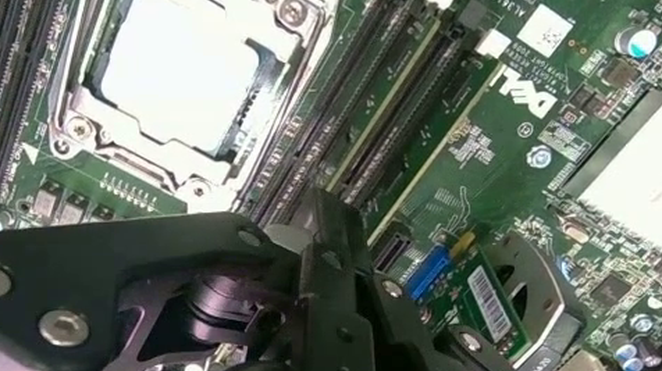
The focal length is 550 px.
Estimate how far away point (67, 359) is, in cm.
6.8
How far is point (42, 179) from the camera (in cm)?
20.8
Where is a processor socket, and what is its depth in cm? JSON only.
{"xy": [195, 47], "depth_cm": 17.4}
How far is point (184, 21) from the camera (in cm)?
17.0
